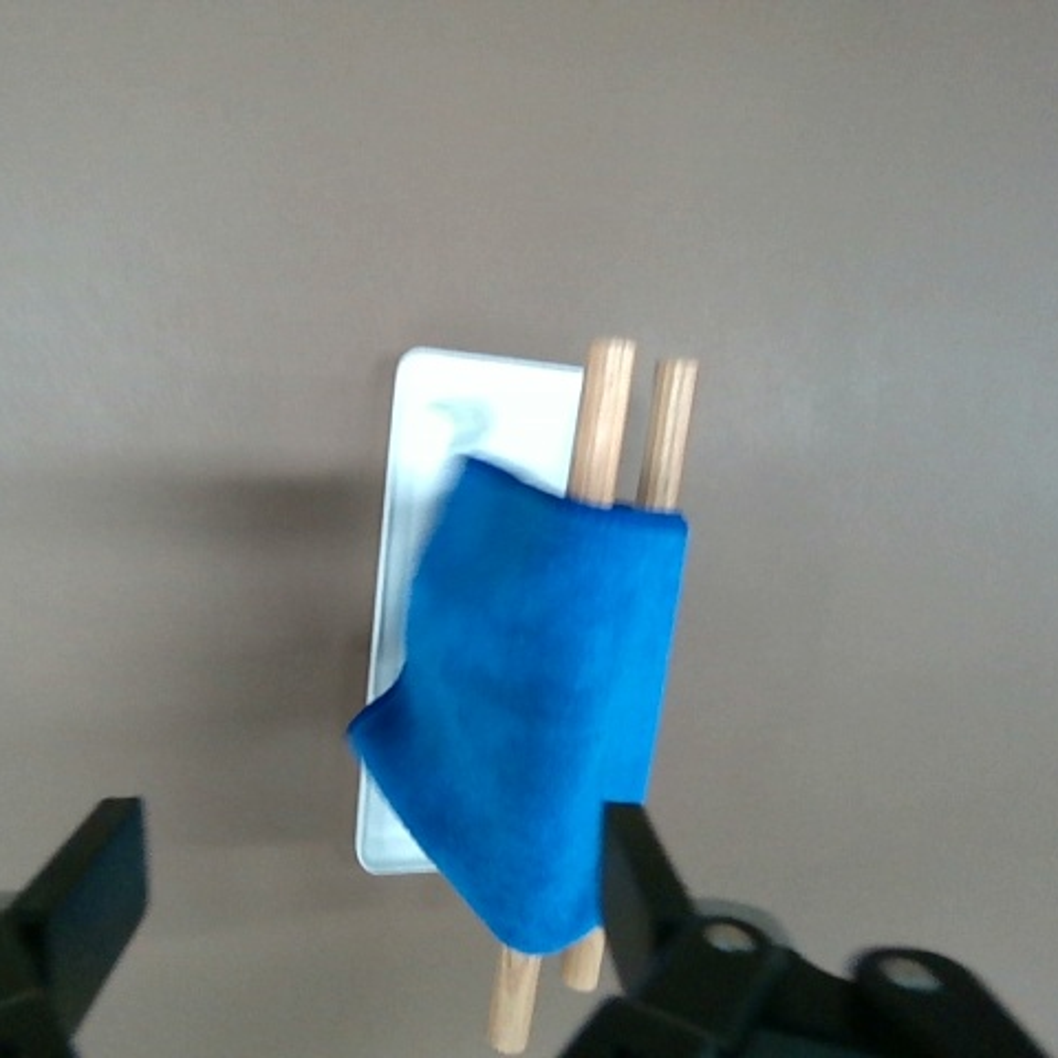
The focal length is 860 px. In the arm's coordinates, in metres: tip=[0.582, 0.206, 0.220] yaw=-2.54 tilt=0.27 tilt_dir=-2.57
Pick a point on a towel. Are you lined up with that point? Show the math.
Towel: pixel (541, 706)
Spot straight below the gripper: (270, 634)
Offset right in the picture ≈ 0.075 m
Offset up in the picture ≈ -0.003 m
Picture right, in the arm's axes = (cos(yaw), sin(yaw)) = (cos(-2.54), sin(-2.54)) = (-0.824, -0.566)
Picture up, in the arm's axes = (-sin(yaw), cos(yaw)) = (0.566, -0.824)
Move = offset right × picture right + offset up × picture up = 0.075 × (-0.824, -0.566) + (-0.003) × (0.566, -0.824) = (-0.063, -0.040) m
New position = tip + move = (0.582, 0.206) + (-0.063, -0.040) = (0.519, 0.166) m
Distance to move = √((-0.063)² + (-0.040)²) = 0.075 m
Lined up (within 0.02 m)? 0.075 ≥ 0.02, so no
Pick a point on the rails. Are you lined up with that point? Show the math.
Rails: pixel (607, 419)
Spot straight below the gripper: (270, 634)
Offset right in the picture ≈ 0.095 m
Offset up in the picture ≈ 0.087 m
Picture right, in the arm's axes = (cos(yaw), sin(yaw)) = (cos(-2.54), sin(-2.54)) = (-0.824, -0.566)
Picture up, in the arm's axes = (-sin(yaw), cos(yaw)) = (0.566, -0.824)
Move = offset right × picture right + offset up × picture up = 0.095 × (-0.824, -0.566) + 0.087 × (0.566, -0.824) = (-0.029, -0.125) m
New position = tip + move = (0.582, 0.206) + (-0.029, -0.125) = (0.553, 0.081) m
Distance to move = √((-0.029)² + (-0.125)²) = 0.128 m
Lined up (within 0.02 m)? 0.128 ≥ 0.02, so no
